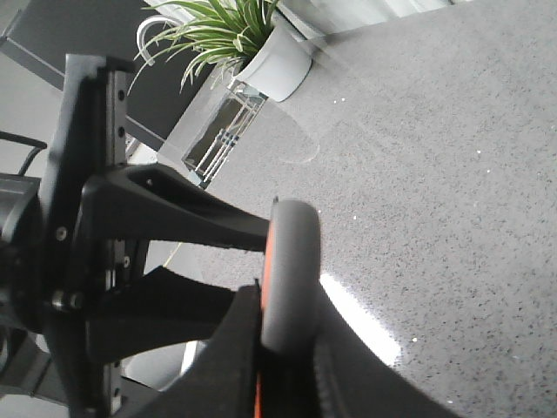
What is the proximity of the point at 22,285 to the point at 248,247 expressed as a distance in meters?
0.097

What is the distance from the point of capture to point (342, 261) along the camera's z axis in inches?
21.07

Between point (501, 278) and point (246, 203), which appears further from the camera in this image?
point (246, 203)

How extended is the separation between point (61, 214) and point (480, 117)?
0.450m

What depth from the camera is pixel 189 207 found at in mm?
209

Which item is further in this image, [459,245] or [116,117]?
[459,245]

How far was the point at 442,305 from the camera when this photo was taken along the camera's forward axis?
0.388 meters

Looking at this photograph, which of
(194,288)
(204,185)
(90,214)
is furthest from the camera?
(204,185)

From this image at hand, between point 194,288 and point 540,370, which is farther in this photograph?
point 540,370

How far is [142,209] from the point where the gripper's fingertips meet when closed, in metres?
0.093

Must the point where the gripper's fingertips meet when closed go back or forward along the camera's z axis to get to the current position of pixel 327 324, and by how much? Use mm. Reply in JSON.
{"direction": "back", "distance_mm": 28}

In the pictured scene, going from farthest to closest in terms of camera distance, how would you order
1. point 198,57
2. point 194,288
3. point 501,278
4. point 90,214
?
point 198,57 > point 501,278 > point 194,288 > point 90,214

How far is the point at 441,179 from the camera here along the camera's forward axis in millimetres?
478

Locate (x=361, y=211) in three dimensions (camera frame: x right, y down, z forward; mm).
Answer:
(105, 15, 562)

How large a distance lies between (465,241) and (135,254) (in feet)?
1.028

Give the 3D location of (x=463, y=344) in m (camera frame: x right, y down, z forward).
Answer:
(0.149, 0.119, 0.353)

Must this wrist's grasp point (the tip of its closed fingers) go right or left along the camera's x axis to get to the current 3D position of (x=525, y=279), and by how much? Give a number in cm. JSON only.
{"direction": "right", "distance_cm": 19.4}

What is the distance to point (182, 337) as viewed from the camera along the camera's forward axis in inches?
7.94

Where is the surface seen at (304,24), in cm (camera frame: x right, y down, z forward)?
(6.1, -47.8, 117.1)

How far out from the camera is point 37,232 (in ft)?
0.580

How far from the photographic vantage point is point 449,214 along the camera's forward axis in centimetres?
44.0

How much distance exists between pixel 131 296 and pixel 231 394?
146 mm

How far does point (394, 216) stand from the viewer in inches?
19.87

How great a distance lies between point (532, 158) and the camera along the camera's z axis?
0.400 metres

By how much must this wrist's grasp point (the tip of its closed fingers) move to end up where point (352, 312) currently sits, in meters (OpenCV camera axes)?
(0.078, 0.092, 0.353)

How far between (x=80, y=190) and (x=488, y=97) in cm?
46.4

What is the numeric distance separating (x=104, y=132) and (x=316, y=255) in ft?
0.427
